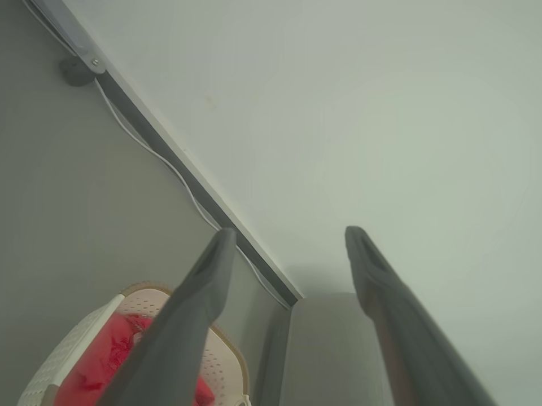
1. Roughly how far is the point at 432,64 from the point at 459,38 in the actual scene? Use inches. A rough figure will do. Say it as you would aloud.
Two inches
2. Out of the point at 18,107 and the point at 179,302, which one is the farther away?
The point at 18,107
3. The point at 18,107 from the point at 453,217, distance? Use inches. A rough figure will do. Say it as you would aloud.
Thirty-eight inches
